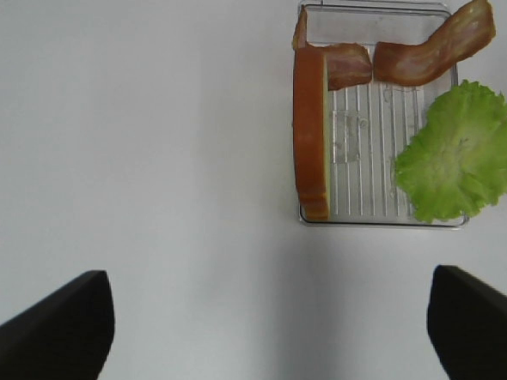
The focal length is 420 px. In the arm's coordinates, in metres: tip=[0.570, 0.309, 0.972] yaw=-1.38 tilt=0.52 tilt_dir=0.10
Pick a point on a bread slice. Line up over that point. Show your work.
Bread slice: at (311, 111)
Going straight down, the gripper lands at: (249, 267)
Gap right in the image ≈ 0.033 m
Gap up in the image ≈ 0.097 m
Image right, in the arm's axes = (cos(yaw), sin(yaw)) = (cos(-1.38), sin(-1.38)) = (0.190, -0.982)
Image up, in the arm's axes = (-sin(yaw), cos(yaw)) = (0.982, 0.190)
Move = gap right × image right + gap up × image up = 0.033 × (0.190, -0.982) + 0.097 × (0.982, 0.190) = (0.102, -0.014) m
New position = tip + move = (0.570, 0.309) + (0.102, -0.014) = (0.672, 0.295) m
Distance to move = √(0.102² + (-0.014)²) = 0.103 m
Lined up before moving (within 0.02 m)? 0.103 ≥ 0.02, so no
